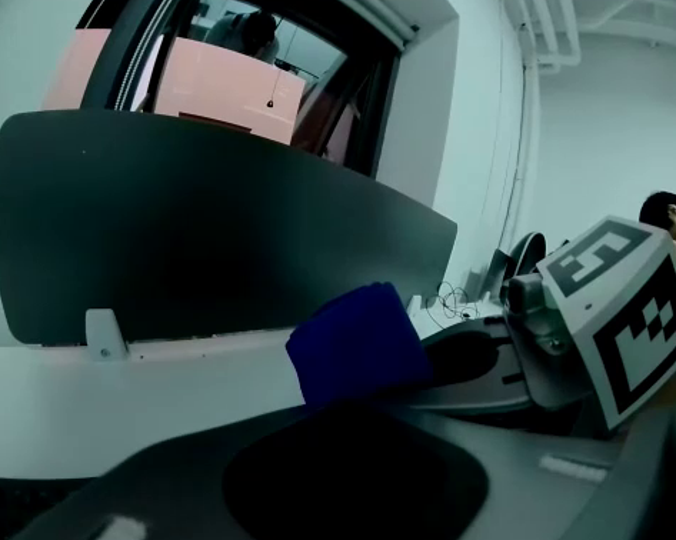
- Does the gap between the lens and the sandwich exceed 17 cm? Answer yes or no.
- The camera can't see the sandwich from here.
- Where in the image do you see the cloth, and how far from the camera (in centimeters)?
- (x=353, y=345), 12.6 cm
